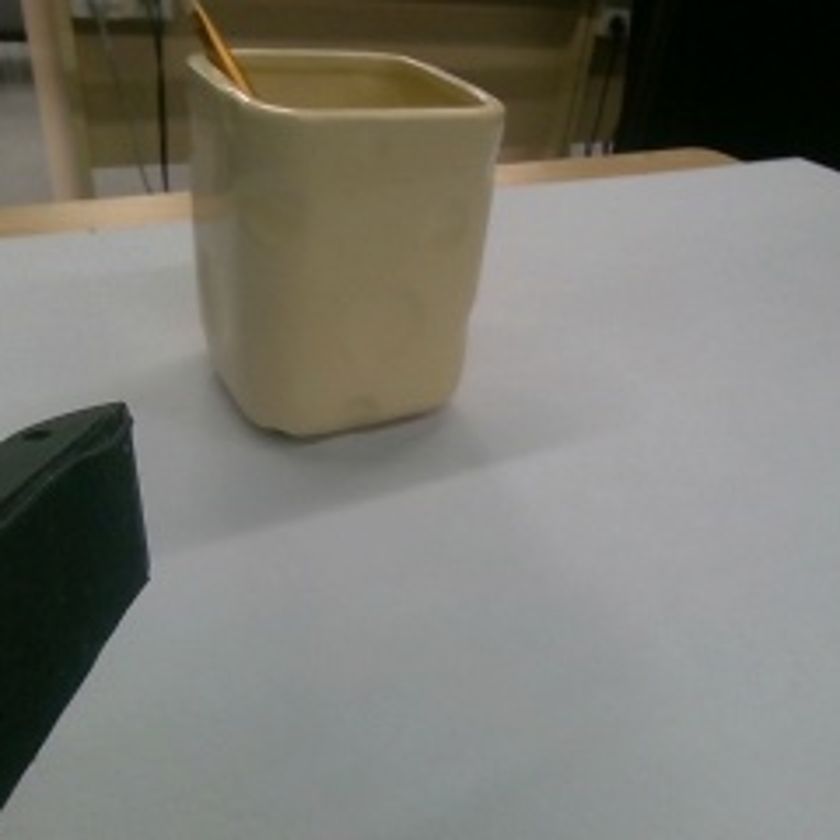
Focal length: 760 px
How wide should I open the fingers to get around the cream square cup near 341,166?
9.5 centimeters.
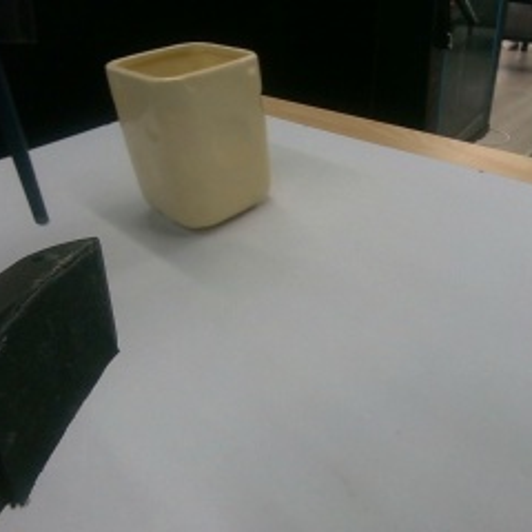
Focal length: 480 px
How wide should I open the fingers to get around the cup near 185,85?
9.6 centimeters.
